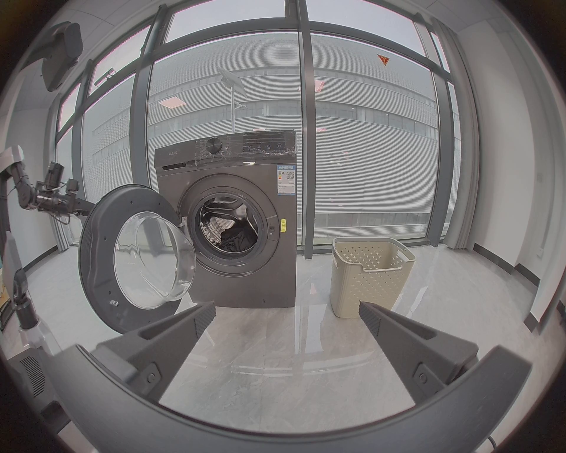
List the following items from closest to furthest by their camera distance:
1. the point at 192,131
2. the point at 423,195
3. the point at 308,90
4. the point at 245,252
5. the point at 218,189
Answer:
the point at 218,189, the point at 245,252, the point at 308,90, the point at 192,131, the point at 423,195

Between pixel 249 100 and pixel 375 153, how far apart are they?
1077 mm

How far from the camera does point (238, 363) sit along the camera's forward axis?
47.0 cm

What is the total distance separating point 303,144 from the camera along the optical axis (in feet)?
3.331

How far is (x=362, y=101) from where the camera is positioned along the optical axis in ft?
3.038

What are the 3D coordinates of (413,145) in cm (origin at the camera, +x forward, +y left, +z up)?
(104.0, -118.6, 74.2)

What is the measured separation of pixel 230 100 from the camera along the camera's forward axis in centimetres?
93.9

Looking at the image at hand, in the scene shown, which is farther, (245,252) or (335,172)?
(335,172)

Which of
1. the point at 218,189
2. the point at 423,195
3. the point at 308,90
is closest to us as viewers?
the point at 218,189

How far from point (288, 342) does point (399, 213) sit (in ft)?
4.759

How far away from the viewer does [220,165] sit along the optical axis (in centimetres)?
50.7

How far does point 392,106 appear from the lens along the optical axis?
0.926m

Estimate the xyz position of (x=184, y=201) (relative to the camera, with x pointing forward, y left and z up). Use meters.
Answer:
(0.556, 0.405, 0.100)

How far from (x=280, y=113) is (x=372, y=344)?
1.513 m

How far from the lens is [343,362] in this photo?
459 millimetres

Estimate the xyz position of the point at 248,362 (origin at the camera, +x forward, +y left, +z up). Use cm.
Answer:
(48.0, 14.3, -54.8)

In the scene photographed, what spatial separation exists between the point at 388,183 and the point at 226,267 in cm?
139.7

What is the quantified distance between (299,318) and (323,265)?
51.6cm

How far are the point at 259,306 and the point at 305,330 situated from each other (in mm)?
268

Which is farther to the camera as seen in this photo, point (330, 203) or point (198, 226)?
point (330, 203)

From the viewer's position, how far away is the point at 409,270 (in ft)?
1.792

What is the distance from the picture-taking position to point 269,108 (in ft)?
3.211

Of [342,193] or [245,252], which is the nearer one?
[245,252]
